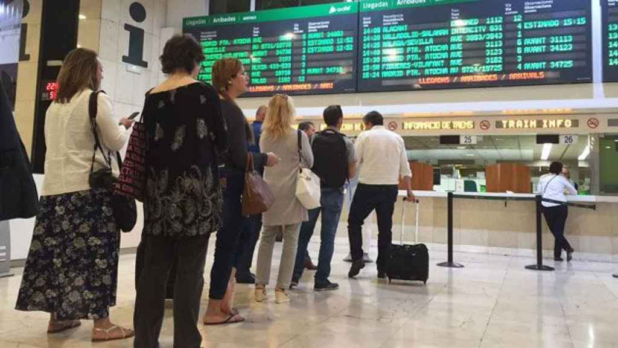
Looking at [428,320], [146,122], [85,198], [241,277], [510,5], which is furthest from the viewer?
[510,5]

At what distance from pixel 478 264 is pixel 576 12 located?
10.6ft

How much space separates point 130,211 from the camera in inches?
92.0

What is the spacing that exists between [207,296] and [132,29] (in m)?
5.55

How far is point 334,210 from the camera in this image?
382cm

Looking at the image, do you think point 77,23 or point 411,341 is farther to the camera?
point 77,23

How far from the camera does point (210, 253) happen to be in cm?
595

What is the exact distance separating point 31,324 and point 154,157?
154cm

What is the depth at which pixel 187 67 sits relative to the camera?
6.50 ft

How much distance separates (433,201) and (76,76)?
533cm

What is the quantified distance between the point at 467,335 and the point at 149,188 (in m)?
1.87

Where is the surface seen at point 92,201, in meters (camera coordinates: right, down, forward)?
(-1.09, 0.14, 2.36)

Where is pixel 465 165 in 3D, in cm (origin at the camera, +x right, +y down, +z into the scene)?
(373, -21, 1115)

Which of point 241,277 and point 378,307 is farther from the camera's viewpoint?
point 241,277

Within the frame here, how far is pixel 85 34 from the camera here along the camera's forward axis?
7016 mm

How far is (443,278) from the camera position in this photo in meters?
4.50

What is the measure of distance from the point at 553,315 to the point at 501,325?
553 mm

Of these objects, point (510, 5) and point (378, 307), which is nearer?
point (378, 307)

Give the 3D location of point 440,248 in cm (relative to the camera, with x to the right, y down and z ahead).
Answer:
(188, 105, 664)

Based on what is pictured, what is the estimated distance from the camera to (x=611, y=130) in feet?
19.6

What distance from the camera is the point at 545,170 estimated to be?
9.30 m

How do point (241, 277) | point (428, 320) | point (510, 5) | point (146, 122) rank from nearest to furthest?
point (146, 122) → point (428, 320) → point (241, 277) → point (510, 5)

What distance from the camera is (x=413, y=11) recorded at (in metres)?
6.25
